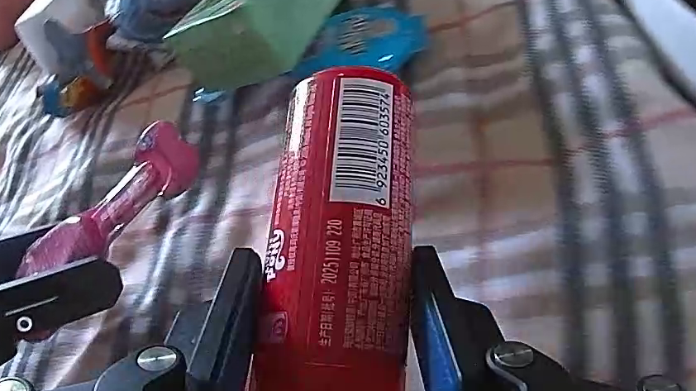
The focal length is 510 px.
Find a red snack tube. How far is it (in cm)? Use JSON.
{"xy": [340, 250], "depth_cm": 9.7}
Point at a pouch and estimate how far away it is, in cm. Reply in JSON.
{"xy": [121, 216], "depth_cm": 15.5}
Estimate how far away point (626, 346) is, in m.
0.100
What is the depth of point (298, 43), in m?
0.195
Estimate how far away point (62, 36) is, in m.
0.264
